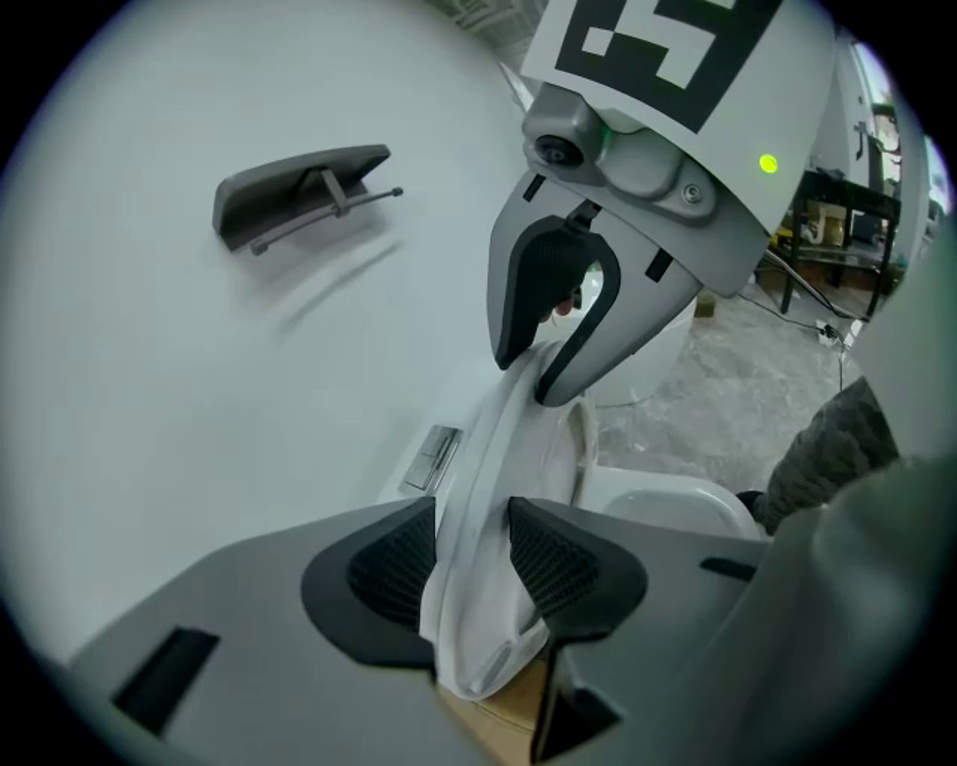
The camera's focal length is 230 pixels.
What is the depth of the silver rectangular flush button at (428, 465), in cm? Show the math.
Real size ≈ 7.7 cm
Opposite edges: (417, 490), (447, 426)
Size in the image = √((447 - 417)² + (490 - 426)²) = 71 px
Depth = focal length × real size / size in the image = 230 × 7.7 / 71 = 24.9 cm
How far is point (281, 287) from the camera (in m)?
0.244
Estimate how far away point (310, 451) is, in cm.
28.2
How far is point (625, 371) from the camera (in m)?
0.794
